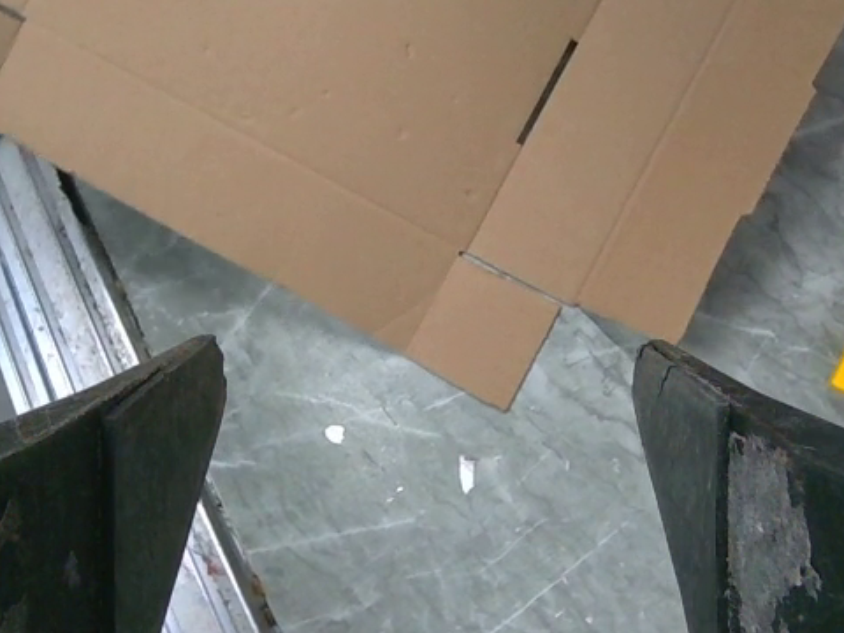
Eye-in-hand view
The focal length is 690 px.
Q1. How far forward is the cardboard at x=298, y=53, measured from the fingertips along where the gripper points?
Options: 367 mm | 637 mm | 211 mm | 1106 mm
A1. 211 mm

Q2. How far do I shift left or right to line up with the cardboard at x=298, y=53?
Options: left by 74 mm | right by 74 mm
A2. left by 74 mm

